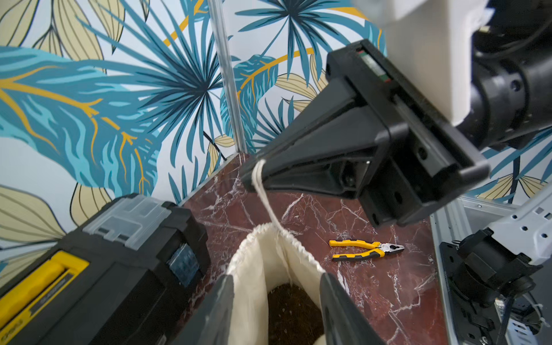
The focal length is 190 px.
How far away from the viewer does the spot at pixel [215, 146] sit?
=> approximately 30.9 inches
The spot at pixel [56, 64] — depth?
=> approximately 14.2 inches
Tell me how far into the scene the spot at pixel [494, 254] sits, measured from the camera.
=> approximately 12.4 inches
I'd like the distance from the camera to the spot at pixel [397, 317].
=> approximately 14.8 inches
Give an estimate of the distance between the spot at pixel [300, 122] and the spot at pixel [110, 176].
=> approximately 21.8 inches
Judging from the image, how far is the spot at pixel [365, 324] from the spot at pixel [56, 64]?
=> approximately 22.9 inches
What's the range from the camera to the spot at pixel [300, 122]?
=> approximately 4.4 inches
depth from camera for the spot at pixel [110, 176]
=> approximately 18.6 inches
